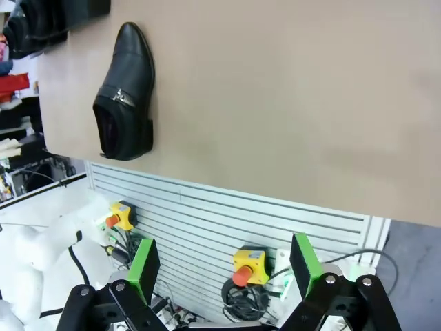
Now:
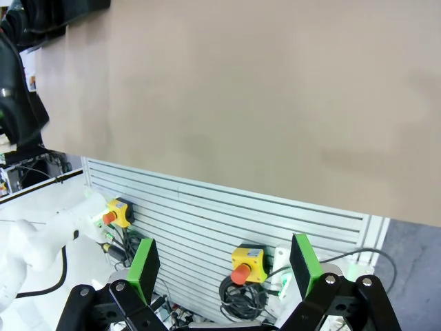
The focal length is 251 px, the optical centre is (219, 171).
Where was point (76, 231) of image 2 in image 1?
[79, 232]
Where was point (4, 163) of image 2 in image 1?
[8, 167]
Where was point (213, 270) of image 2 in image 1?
[215, 272]
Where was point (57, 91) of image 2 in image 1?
[60, 96]
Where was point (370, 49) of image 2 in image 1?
[366, 50]
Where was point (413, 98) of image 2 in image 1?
[411, 98]
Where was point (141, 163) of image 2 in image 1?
[143, 166]
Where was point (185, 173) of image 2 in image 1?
[185, 176]
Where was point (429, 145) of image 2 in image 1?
[428, 145]
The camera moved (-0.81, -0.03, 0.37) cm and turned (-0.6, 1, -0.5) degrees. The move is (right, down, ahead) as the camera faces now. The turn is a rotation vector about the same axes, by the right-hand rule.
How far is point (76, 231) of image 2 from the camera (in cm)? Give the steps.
In image 1: (79, 232)
Lens distortion: too large to triangulate
Estimated depth ≈ 78.4 cm
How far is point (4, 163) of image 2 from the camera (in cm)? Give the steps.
In image 1: (8, 167)
Lens distortion: too large to triangulate
Estimated depth ≈ 221.2 cm
